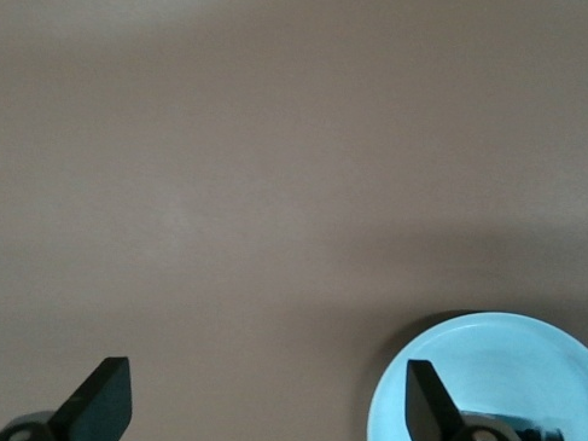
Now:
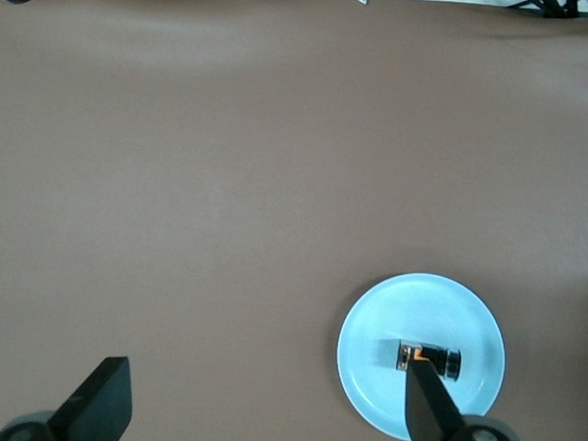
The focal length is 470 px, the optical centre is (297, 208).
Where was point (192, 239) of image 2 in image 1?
[145, 283]
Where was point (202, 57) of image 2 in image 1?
[137, 18]
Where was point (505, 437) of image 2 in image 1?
on the gripper
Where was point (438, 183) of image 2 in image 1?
[501, 168]
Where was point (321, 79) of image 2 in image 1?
[311, 30]
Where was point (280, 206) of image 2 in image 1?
[266, 223]
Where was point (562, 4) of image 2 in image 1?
out of view
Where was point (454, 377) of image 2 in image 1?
out of view
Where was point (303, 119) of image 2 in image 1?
[289, 92]
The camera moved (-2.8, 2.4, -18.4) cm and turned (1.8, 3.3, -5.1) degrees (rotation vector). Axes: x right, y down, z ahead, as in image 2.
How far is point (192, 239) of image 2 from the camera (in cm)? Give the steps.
In image 1: (145, 283)
Lens distortion: small
Corrected for the turn = (145, 283) rotated by (-1.8, -3.3, 5.1) degrees = (107, 285)
Parallax in x = 107 - 192 = -85 px
Pixels from centre = 107 - 297 = -190 px
Depth = (focal length * move right - pixels from centre * move ahead) / parallax = (470 * (-2.8) - (-190) * (-18.4)) / (-85) = (-1316 - 3496) / (-85) = -4812 / (-85) = 56.6 cm
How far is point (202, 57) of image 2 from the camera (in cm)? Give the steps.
In image 1: (137, 18)
Lens distortion: small
Corrected for the turn = (137, 18) rotated by (-1.8, -3.3, 5.1) degrees = (126, 17)
Parallax in x = 126 - 202 = -76 px
Pixels from centre = 126 - 297 = -171 px
Depth = (focal length * move right - pixels from centre * move ahead) / parallax = (470 * (-2.8) - (-171) * (-18.4)) / (-76) = (-1316 - 3146.4) / (-76) = -4462.4 / (-76) = 58.7 cm
